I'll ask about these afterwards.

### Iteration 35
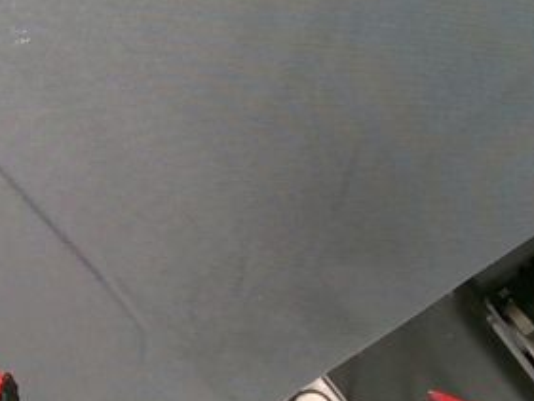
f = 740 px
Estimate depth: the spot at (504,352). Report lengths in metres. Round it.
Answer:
0.99 meters
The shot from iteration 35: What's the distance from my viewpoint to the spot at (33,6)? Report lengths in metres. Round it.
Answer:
0.28 meters

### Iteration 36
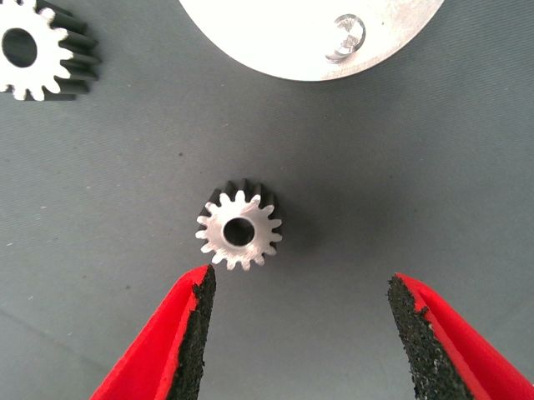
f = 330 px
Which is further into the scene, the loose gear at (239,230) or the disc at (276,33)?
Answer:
the loose gear
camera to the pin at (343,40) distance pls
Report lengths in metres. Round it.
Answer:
0.14 meters
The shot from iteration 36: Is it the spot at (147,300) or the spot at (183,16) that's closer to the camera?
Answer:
the spot at (183,16)

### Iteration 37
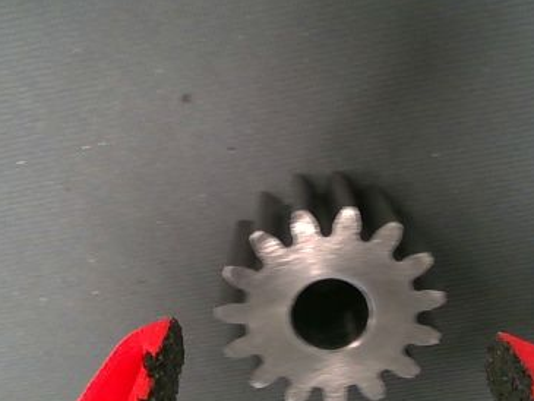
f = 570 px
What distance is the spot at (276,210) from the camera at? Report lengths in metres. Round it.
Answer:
0.12 meters
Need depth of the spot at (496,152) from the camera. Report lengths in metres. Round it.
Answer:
0.12 meters
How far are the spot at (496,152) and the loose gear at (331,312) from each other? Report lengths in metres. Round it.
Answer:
0.05 meters

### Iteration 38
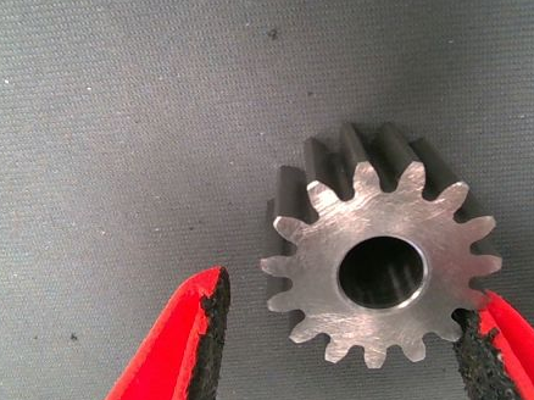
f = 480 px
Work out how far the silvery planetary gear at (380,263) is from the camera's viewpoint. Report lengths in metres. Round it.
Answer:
0.09 meters
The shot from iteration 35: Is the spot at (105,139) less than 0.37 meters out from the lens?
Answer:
yes
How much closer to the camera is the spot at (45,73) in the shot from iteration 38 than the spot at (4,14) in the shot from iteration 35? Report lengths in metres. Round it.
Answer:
0.18 meters
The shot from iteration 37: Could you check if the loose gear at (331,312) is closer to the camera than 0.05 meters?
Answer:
no
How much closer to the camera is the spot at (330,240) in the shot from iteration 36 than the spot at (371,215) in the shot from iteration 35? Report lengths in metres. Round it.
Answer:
0.12 meters
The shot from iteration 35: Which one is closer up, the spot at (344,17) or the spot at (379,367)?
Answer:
the spot at (344,17)
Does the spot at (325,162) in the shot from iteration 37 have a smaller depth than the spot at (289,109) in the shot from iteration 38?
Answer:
no
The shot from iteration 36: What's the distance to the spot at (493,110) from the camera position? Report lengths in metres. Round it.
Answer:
0.16 meters
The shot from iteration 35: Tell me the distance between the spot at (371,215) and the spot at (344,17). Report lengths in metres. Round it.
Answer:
0.08 meters
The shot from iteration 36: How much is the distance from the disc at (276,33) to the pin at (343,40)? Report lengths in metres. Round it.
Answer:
0.03 meters
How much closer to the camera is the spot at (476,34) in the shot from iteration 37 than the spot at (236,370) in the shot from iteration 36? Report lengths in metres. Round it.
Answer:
0.11 meters
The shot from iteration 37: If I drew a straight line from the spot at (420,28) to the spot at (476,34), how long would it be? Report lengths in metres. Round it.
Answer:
0.01 meters
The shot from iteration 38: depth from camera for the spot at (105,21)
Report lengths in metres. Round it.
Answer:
0.09 meters
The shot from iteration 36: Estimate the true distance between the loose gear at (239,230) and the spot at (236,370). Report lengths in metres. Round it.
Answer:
0.11 meters
